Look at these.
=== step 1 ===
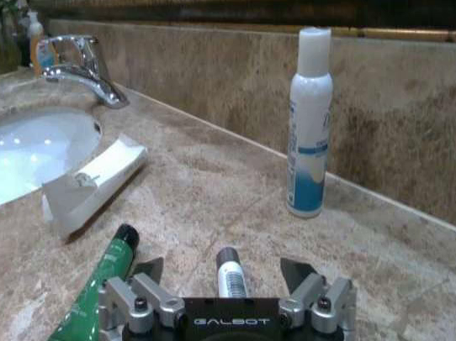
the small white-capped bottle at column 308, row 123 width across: 3.6 cm
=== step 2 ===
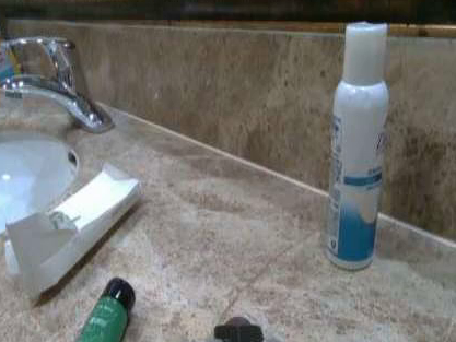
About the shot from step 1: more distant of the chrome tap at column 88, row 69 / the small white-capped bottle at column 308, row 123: the chrome tap
